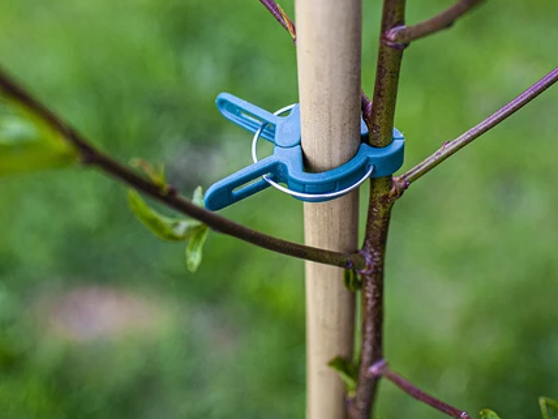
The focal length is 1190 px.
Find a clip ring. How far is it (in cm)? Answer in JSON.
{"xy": [303, 193], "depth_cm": 31.0}
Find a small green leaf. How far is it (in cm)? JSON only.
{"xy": [161, 221], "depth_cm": 28.4}
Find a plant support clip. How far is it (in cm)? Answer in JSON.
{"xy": [293, 158], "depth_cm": 31.6}
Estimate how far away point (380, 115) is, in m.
0.308
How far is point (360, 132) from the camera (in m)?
0.312
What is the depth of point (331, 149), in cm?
30.9
